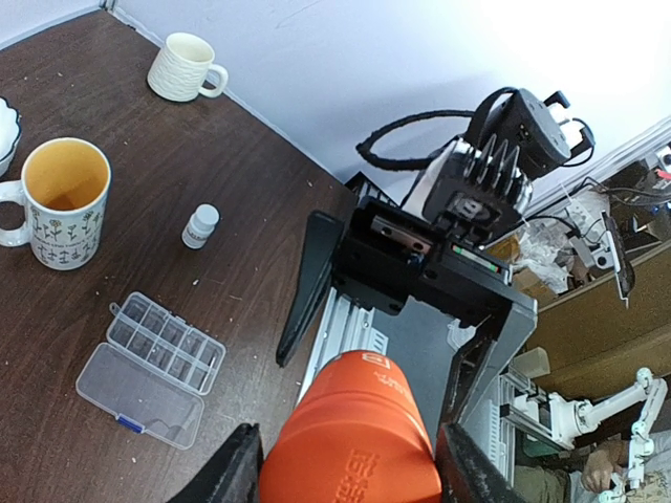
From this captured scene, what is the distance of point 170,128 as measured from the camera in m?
0.484

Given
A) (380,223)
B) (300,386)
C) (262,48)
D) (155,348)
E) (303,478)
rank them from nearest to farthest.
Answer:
1. (303,478)
2. (380,223)
3. (155,348)
4. (300,386)
5. (262,48)

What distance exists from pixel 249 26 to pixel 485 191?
0.654m

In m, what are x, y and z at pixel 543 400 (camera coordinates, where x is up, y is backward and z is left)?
(-0.400, -0.856, -0.573)

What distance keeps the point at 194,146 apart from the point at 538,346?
2963 mm

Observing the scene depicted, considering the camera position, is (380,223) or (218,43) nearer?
(380,223)

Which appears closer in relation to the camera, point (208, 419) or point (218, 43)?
point (208, 419)

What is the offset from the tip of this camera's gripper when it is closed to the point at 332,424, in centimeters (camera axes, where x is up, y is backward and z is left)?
(1.2, 1.0, 0.4)

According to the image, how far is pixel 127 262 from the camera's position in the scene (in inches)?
14.20

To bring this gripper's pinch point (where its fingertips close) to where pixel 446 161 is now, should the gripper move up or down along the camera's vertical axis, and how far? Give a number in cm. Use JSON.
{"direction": "up", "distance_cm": 9.0}

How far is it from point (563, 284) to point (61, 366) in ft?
3.407

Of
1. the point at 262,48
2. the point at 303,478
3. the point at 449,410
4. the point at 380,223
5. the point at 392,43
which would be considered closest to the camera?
the point at 303,478

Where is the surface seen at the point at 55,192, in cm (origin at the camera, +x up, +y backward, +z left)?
(7.4, -28.1, 30.6)

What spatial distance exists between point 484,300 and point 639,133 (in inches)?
26.71

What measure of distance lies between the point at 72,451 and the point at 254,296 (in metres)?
0.298

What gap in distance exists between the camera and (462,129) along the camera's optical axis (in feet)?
2.058

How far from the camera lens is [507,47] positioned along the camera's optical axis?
49.3 centimetres

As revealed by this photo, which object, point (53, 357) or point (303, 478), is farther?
point (53, 357)

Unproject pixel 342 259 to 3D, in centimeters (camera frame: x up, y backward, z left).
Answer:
(0.2, -22.2, 0.2)

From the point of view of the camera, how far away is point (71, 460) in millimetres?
230

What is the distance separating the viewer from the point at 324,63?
1.944 feet

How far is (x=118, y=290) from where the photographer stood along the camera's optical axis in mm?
342

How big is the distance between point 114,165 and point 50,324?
0.759 feet

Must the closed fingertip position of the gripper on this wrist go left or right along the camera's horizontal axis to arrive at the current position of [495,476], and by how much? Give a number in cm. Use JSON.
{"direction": "right", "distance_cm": 3.2}

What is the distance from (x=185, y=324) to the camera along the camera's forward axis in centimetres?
37.5

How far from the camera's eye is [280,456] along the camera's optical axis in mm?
82

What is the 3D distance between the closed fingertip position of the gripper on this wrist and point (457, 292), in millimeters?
121
